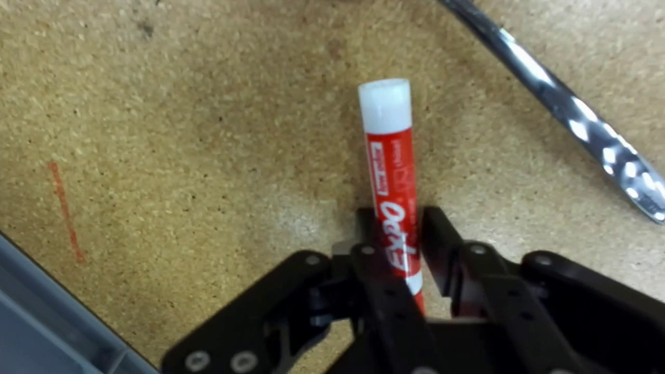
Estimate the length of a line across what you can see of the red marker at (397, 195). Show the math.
Physical size ≈ 1.7 cm
Edges: (373, 197), (416, 195)
Apparent size = √((416 − 373)² + (197 − 195)²) = 43 px
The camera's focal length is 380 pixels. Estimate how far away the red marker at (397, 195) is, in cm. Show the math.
Distance from the camera = focal length × physical size ÷ apparent size = 380 × 1.7 ÷ 43 = 15.0 cm
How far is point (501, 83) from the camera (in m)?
0.149
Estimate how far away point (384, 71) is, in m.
0.147
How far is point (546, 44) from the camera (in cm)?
14.2
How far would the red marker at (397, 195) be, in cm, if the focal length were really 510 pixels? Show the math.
Distance from the camera = focal length × physical size ÷ apparent size = 510 × 1.7 ÷ 43 = 20.2 cm
